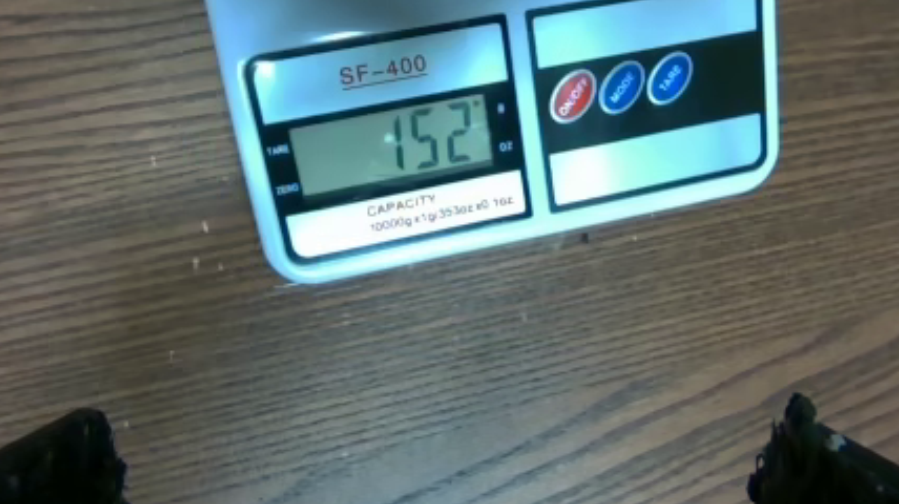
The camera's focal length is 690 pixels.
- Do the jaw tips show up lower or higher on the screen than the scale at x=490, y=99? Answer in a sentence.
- The jaw tips are lower in the photo.
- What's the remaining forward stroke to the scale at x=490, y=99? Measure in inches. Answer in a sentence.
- The remaining forward travel before the fingers are even with the scale at x=490, y=99 is 4.3 in.
